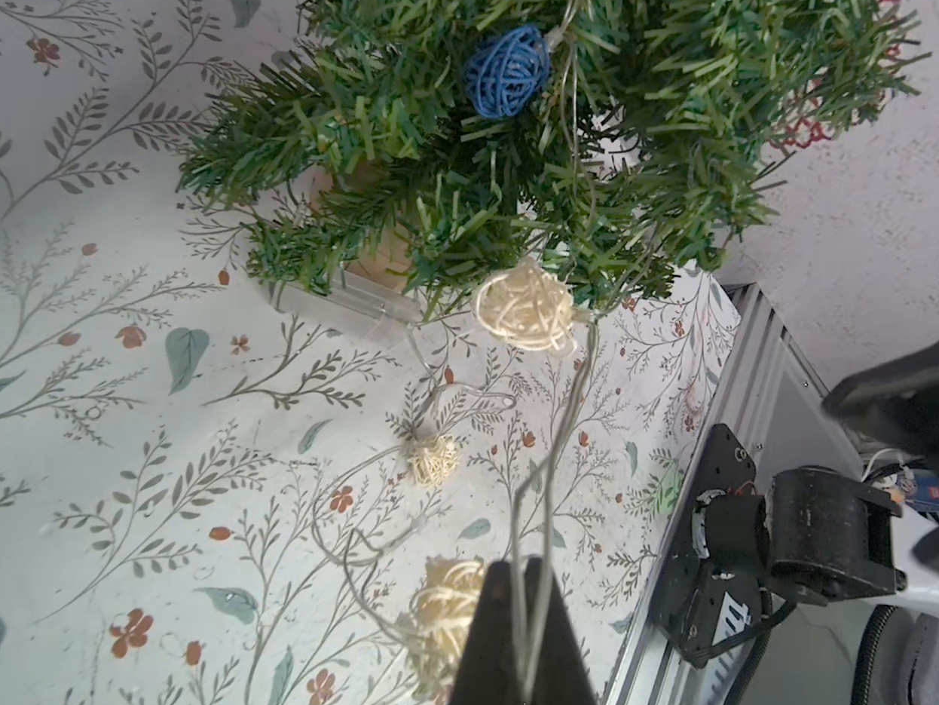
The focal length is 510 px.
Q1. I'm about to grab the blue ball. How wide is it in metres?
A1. 0.029

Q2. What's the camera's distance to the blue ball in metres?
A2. 0.164

